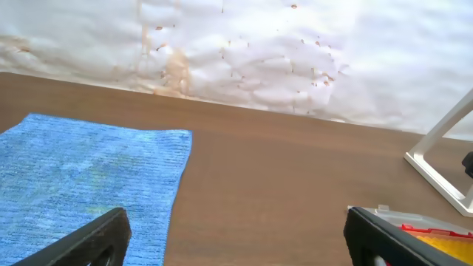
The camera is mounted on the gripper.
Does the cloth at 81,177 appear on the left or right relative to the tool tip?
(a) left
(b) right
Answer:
(a)
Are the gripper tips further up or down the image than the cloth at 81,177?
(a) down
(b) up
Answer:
(a)
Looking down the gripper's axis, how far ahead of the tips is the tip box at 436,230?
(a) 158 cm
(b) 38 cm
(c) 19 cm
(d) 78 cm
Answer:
(c)
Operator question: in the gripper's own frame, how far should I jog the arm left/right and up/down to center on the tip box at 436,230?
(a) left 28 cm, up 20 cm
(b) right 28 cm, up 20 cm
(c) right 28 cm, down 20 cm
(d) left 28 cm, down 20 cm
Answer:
(c)
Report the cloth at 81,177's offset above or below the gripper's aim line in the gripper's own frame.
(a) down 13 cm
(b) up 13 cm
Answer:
(a)
